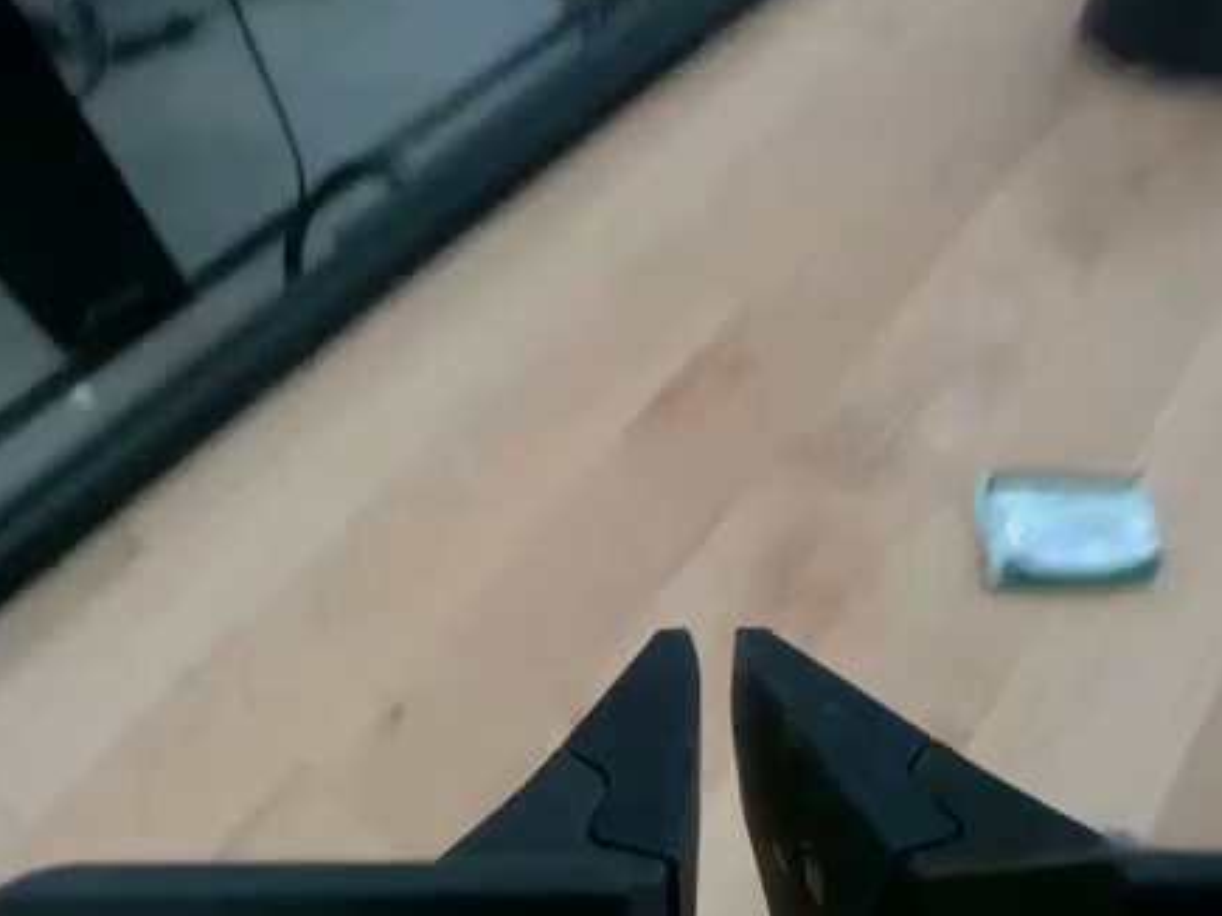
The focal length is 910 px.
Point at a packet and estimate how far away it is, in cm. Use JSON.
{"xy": [1068, 526], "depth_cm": 27.7}
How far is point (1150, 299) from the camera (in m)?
0.330
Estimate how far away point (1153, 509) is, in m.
0.281
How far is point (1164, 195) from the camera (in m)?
0.360
